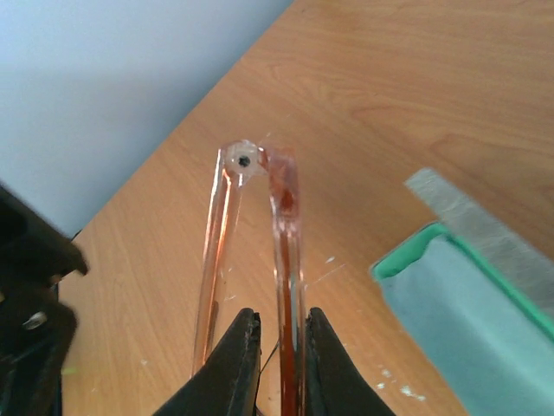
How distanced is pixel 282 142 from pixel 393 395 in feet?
0.956

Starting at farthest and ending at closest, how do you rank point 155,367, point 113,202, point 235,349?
point 113,202, point 155,367, point 235,349

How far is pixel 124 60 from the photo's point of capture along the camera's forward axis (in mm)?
579

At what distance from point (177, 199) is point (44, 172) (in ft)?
1.010

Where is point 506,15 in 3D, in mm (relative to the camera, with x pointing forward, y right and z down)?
(319, 219, -182)

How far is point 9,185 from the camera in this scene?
594 millimetres

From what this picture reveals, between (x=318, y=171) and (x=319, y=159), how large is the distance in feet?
0.056

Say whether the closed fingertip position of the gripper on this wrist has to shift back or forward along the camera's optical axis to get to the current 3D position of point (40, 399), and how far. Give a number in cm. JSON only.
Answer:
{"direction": "forward", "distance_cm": 2.2}

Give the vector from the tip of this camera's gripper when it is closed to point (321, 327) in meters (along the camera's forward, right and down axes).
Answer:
(-0.016, 0.009, -0.004)

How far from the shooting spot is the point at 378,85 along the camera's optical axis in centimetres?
37.2

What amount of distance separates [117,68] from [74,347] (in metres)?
0.449

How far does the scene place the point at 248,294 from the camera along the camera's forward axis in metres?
0.335

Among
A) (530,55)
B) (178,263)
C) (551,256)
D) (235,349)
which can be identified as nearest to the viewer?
(235,349)

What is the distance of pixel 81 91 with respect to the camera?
0.574 meters

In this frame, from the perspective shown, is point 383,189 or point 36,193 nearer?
point 383,189

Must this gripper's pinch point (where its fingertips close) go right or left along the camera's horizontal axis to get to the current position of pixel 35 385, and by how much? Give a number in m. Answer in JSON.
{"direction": "left", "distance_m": 0.087}

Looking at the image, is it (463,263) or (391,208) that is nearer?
(463,263)

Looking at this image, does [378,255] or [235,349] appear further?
[378,255]

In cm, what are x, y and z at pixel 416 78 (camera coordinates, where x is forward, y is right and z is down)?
(34.6, 14.4, -13.2)

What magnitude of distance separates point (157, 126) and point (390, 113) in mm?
478

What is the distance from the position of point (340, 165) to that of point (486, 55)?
6.56 inches

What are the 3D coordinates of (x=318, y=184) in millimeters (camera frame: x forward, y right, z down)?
(353, 43, -23)

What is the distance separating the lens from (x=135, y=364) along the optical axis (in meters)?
0.374

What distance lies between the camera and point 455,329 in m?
0.213

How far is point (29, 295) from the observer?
0.128 m

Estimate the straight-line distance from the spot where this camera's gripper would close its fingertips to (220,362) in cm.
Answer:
3.5

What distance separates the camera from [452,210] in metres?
0.179
